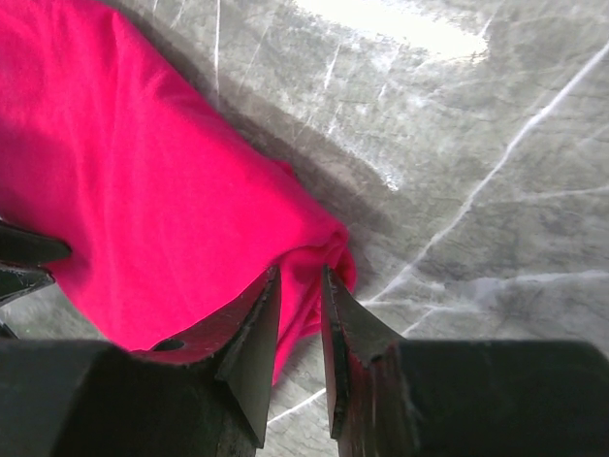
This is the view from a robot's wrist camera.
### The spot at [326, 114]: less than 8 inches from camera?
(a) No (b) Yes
b

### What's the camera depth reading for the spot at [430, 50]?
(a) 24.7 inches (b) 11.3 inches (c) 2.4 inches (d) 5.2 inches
d

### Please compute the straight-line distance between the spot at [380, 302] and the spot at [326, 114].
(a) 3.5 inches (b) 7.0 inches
a

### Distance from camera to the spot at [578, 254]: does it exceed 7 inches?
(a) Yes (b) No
b

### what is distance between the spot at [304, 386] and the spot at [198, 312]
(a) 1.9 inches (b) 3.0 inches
b

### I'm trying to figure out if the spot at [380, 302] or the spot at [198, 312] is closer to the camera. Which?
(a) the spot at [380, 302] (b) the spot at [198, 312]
a

